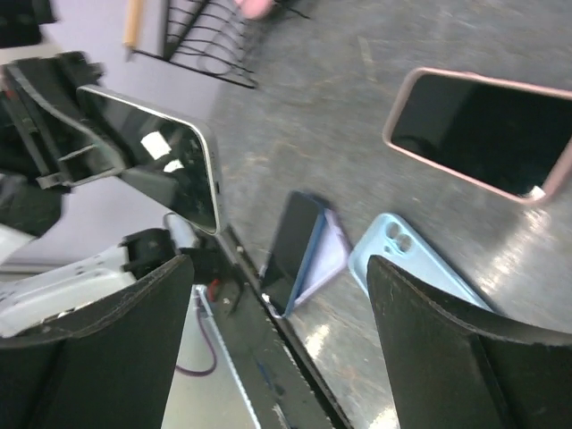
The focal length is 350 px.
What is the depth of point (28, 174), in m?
0.346
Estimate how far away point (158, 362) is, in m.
0.108
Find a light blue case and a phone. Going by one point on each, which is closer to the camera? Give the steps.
Light blue case: at (390, 239), depth ~ 33.4 cm
Phone: at (497, 133), depth ~ 25.6 cm
Comparison: 25.6 < 33.4
Answer: phone
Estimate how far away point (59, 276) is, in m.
0.493
